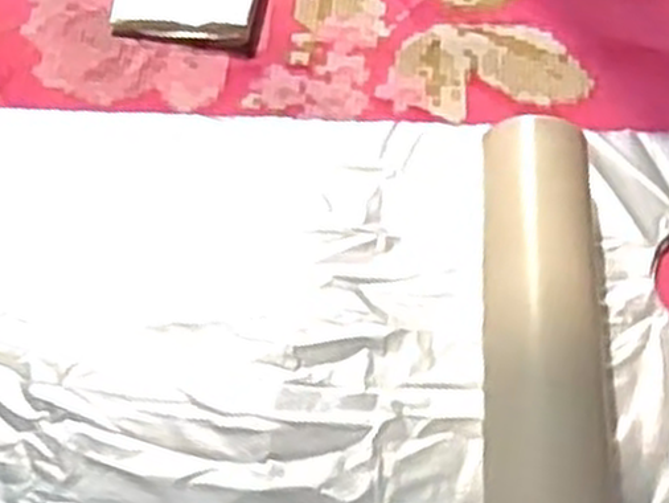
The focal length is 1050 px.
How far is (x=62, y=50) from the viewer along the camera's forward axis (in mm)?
449

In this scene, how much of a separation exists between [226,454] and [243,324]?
0.047 meters

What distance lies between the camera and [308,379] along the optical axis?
37.5 centimetres

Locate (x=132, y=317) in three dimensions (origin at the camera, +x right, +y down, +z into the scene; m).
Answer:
(-0.074, 0.024, 0.387)

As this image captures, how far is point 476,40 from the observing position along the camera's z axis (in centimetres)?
44.2

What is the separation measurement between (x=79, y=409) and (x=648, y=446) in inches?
7.64

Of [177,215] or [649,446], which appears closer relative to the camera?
[649,446]

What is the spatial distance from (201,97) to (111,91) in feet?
0.127

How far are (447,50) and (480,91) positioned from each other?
2.5 cm

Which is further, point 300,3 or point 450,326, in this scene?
point 300,3

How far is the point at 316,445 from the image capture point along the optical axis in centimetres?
36.4

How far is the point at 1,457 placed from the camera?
36.7 cm

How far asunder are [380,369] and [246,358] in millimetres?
48

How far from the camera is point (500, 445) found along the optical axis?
335 millimetres

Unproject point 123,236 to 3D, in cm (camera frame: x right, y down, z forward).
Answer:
(-8.1, -0.6, 40.5)

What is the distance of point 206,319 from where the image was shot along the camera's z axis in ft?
1.265

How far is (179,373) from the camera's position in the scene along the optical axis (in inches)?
14.80

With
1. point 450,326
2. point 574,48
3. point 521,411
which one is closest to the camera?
point 521,411

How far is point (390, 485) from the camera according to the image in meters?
0.355

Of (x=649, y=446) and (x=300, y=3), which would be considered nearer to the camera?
(x=649, y=446)

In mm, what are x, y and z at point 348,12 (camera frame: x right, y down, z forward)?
(6, -104, 454)

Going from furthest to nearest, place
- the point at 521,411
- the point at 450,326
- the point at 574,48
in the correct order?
the point at 574,48
the point at 450,326
the point at 521,411

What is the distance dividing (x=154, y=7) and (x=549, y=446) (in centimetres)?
25.0
